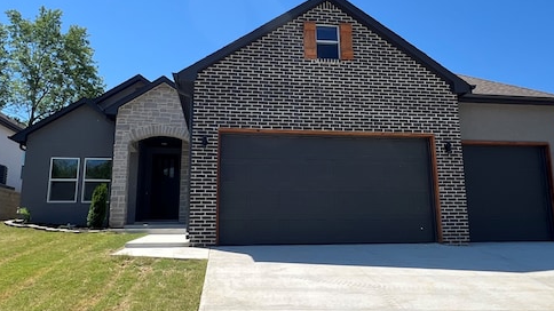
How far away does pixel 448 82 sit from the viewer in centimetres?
1010

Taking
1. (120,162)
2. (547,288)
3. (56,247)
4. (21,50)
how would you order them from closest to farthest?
(547,288), (56,247), (120,162), (21,50)

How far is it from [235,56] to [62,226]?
8.55 m

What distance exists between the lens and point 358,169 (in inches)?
376

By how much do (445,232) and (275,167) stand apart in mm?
4448

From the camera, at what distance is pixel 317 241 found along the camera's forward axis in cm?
921

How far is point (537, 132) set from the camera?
1063 centimetres

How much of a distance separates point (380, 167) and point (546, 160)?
4962mm

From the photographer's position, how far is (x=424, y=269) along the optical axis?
6.87 m

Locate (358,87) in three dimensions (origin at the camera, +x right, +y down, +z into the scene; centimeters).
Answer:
(207, -172, 975)

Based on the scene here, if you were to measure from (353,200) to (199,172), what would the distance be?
368 centimetres

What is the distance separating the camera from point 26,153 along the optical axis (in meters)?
14.3

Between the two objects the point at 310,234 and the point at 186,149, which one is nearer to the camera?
the point at 310,234

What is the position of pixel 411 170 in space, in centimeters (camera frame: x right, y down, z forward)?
(339, 38, 973)

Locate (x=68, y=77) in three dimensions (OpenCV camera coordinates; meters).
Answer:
(-16.94, -6.39, 32.17)

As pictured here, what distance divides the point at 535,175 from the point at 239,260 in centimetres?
852

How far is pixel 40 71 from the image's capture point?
31388 mm

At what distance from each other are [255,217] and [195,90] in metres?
3.29

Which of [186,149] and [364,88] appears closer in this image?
[364,88]

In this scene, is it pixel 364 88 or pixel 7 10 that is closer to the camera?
pixel 364 88

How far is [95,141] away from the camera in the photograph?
47.2 feet

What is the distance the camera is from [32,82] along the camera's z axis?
31309 millimetres

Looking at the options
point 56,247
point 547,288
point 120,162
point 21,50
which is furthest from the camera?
point 21,50
